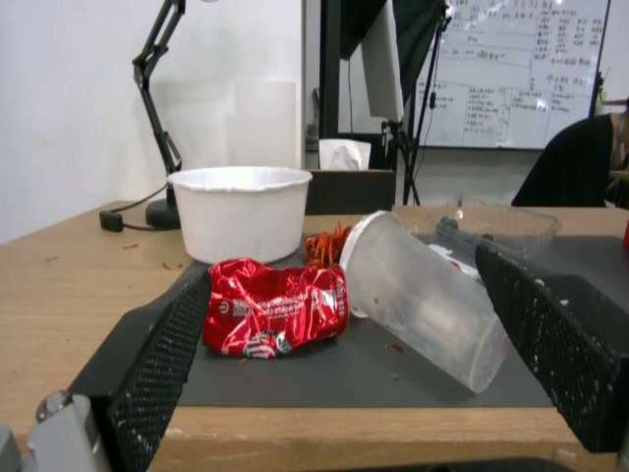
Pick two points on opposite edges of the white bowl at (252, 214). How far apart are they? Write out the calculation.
Real size ≈ 18.1 cm
Edge pixels: (180, 216), (304, 213)
Size in pixels = √((304 − 180)² + (216 − 213)²) = 124 px
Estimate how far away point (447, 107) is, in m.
2.480
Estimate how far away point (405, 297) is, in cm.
26.6
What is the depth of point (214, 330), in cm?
27.3
